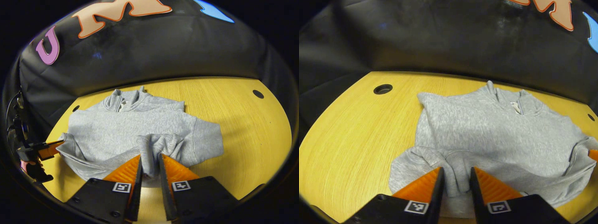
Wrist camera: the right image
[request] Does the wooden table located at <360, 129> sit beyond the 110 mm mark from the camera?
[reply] Yes
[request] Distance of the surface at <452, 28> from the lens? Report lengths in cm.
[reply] 27.0 cm
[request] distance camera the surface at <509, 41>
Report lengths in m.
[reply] 0.273 m
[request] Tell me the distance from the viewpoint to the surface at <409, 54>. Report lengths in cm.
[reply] 34.6 cm
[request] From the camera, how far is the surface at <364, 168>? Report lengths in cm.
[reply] 13.9 cm
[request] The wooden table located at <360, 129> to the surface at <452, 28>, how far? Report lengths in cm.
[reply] 34.3 cm
